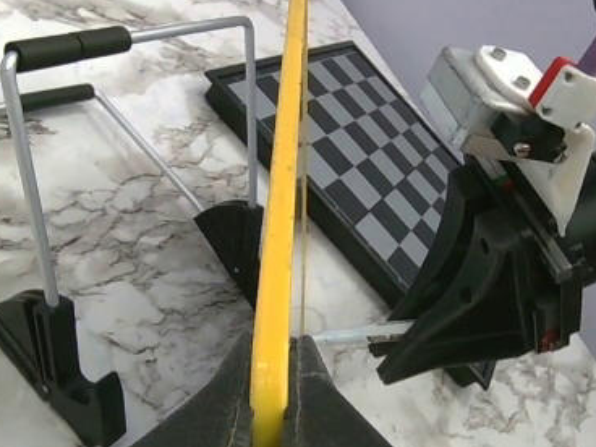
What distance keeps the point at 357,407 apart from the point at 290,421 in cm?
31.2

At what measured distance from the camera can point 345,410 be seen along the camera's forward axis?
0.322 feet

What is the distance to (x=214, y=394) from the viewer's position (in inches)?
4.16

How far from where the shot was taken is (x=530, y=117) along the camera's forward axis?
0.759 feet

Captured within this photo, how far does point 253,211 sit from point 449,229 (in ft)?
0.37

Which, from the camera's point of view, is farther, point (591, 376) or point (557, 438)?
point (591, 376)

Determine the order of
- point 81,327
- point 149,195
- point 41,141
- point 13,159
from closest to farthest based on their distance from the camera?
1. point 81,327
2. point 13,159
3. point 41,141
4. point 149,195

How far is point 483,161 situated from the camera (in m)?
0.29

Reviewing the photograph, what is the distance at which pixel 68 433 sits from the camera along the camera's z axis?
25.8 centimetres

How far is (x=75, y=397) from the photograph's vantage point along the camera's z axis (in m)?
0.25

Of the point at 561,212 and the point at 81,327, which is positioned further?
the point at 81,327

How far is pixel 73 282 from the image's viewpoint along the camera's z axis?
310 millimetres

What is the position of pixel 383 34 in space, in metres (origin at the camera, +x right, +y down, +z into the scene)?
(0.121, -0.266, 0.919)

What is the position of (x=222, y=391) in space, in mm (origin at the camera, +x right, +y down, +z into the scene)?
(-13, 29, 106)

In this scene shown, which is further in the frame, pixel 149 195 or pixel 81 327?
pixel 149 195

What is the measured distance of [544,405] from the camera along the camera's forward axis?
0.56 meters

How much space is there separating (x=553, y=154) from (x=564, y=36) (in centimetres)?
61.0

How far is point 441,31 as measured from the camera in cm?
86.4

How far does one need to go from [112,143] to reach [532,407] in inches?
16.00

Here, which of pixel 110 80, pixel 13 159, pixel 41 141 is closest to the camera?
pixel 13 159

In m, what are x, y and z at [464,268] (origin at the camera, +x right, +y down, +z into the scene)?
(0.078, 0.021, 0.295)

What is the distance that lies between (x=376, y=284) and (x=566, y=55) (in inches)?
17.98

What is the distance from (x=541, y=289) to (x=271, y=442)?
23.3cm
